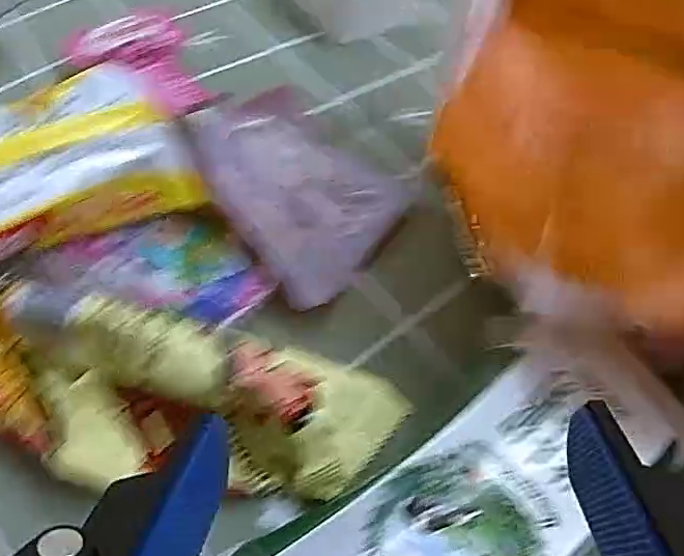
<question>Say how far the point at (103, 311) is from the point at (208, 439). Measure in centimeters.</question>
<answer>7.9cm</answer>
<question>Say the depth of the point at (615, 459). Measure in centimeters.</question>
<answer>9.2cm</answer>
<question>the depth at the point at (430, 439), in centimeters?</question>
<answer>16.5cm</answer>
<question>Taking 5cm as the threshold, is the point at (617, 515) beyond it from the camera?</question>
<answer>Yes</answer>
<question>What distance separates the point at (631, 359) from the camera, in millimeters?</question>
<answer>188mm</answer>
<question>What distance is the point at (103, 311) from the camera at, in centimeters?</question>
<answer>17.0cm</answer>
